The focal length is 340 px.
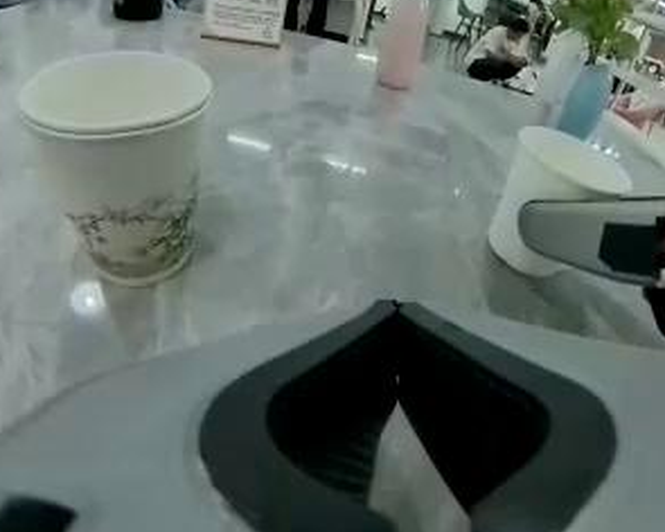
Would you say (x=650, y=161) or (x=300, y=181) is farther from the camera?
(x=650, y=161)

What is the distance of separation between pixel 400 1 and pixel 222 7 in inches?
10.29

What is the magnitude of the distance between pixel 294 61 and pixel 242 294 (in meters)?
0.360

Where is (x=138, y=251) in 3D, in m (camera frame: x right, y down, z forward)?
(-0.083, -0.002, 0.146)

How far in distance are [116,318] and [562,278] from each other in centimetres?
25.5

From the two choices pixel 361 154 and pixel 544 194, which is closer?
pixel 544 194

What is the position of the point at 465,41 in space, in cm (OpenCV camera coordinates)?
(193.6, -323.6, 400.9)

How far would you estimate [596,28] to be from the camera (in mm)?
259

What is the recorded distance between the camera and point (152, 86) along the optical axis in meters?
0.115

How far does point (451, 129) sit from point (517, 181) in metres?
0.206

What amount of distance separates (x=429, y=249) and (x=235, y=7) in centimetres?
44.1

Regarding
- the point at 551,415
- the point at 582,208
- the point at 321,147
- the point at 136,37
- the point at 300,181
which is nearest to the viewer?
the point at 551,415

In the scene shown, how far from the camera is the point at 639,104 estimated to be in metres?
2.267

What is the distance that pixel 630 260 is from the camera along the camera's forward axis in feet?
0.352

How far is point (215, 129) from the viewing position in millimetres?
263

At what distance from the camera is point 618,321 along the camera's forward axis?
0.610 feet

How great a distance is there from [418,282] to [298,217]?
0.082 metres

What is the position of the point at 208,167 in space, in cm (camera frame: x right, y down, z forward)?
(-8.8, -6.3, 23.0)

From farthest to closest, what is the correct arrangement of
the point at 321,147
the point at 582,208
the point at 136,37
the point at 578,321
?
1. the point at 136,37
2. the point at 321,147
3. the point at 578,321
4. the point at 582,208

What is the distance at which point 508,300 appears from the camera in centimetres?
19.2

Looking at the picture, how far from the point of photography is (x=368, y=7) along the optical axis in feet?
8.883

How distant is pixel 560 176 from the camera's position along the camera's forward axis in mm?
139

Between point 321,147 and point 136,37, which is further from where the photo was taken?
point 136,37
